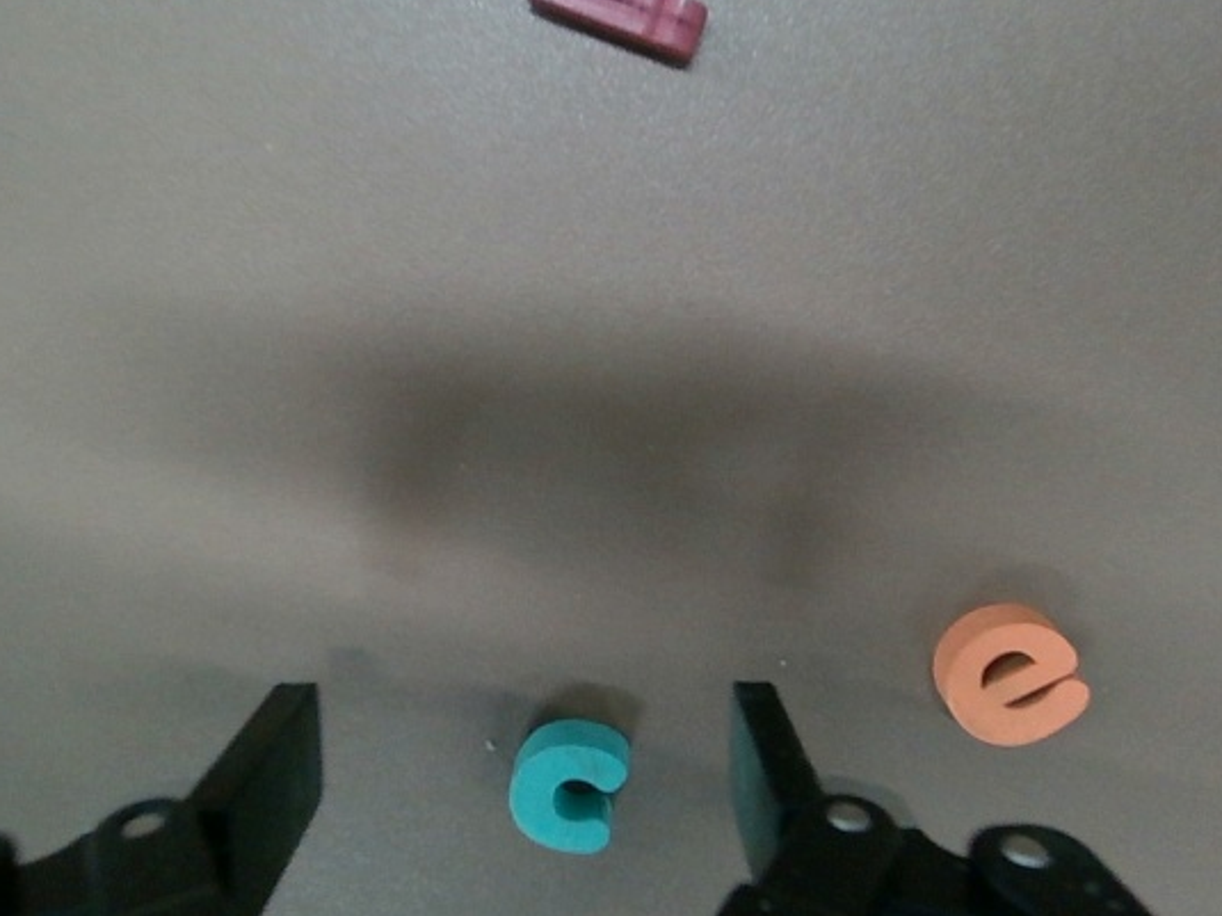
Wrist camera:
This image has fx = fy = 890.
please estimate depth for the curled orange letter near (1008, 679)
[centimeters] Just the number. 16.2
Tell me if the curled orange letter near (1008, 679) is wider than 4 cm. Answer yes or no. no
